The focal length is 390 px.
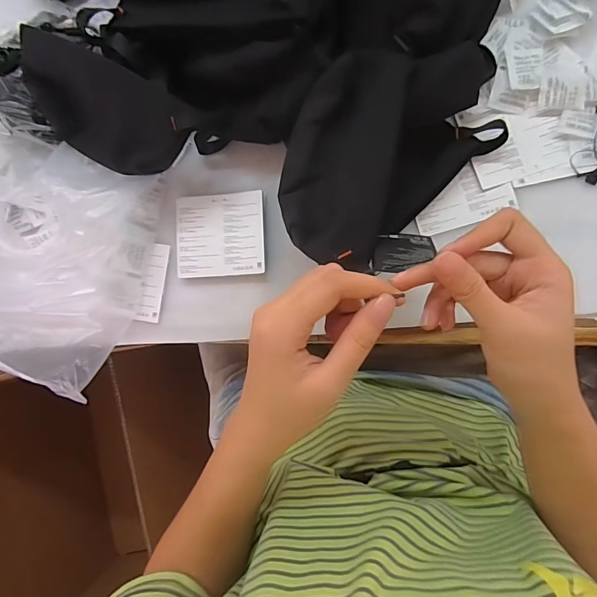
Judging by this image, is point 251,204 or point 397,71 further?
point 251,204

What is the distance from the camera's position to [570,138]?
38.7cm

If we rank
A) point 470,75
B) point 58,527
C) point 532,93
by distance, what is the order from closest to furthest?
1. point 470,75
2. point 532,93
3. point 58,527

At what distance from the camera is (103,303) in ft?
1.36

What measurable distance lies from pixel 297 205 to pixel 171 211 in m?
0.18

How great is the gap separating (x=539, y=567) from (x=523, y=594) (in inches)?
0.88

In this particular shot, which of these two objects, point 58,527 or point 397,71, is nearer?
point 397,71

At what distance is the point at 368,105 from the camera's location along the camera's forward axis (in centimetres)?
32.5

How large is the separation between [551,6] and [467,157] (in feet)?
0.55

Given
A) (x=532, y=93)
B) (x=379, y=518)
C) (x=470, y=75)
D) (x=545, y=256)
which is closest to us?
(x=545, y=256)

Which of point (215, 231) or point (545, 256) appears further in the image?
point (215, 231)

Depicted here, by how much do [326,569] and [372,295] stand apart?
166 millimetres

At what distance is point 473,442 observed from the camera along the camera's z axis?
369mm

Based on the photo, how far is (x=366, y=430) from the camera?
1.140 feet

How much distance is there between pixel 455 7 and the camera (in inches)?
13.81

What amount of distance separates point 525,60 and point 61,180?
46.9 cm

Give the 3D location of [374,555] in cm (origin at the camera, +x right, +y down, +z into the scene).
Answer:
(4.5, 15.0, 22.9)

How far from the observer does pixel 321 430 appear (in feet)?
1.15

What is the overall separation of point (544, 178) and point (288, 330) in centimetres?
34.1

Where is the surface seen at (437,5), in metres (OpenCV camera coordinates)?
(0.121, -0.255, 0.342)

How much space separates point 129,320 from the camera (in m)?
0.44

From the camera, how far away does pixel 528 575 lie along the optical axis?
0.22 metres

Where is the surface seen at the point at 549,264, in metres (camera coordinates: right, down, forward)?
(0.138, -0.019, 0.217)
